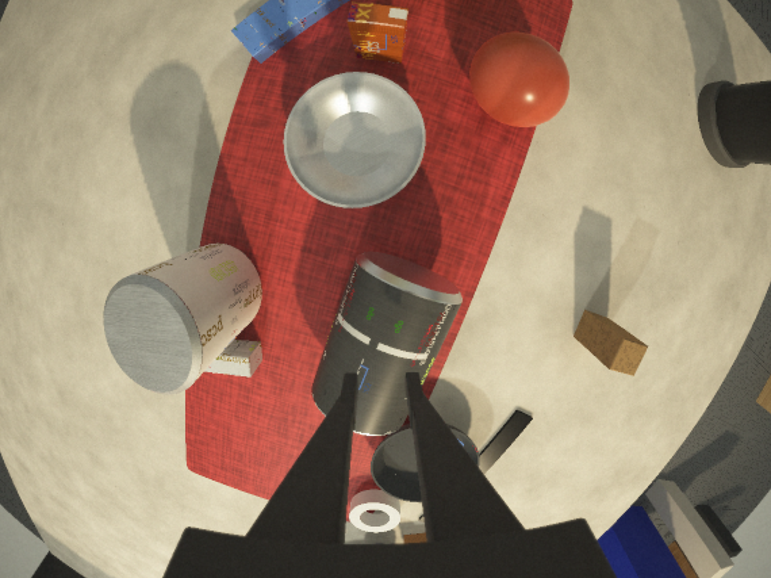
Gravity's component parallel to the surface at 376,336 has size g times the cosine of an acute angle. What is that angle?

74 degrees

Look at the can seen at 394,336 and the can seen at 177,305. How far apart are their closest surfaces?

60 millimetres

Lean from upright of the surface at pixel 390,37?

0 degrees

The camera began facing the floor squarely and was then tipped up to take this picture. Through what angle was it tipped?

16 degrees

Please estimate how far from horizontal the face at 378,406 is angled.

12 degrees

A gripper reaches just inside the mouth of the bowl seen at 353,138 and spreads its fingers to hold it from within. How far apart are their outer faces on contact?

87 millimetres

